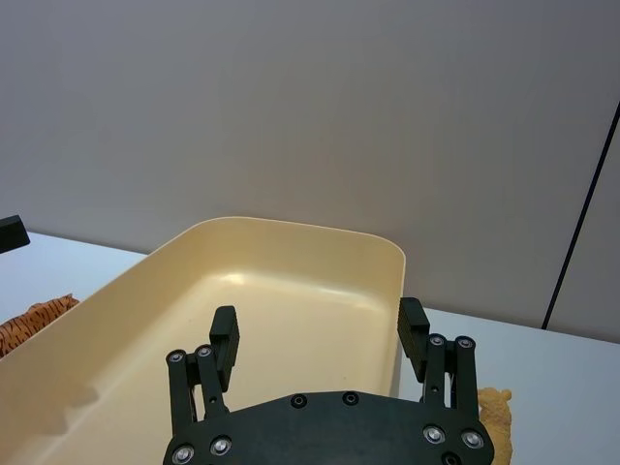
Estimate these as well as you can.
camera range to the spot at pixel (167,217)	511 millimeters
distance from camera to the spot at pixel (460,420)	107 millimeters
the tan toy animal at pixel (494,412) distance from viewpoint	246 millimeters
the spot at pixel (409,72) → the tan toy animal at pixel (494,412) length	286 millimeters
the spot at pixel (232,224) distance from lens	458 millimeters
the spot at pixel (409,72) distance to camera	350 millimeters
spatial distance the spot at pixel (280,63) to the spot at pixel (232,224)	188 millimeters
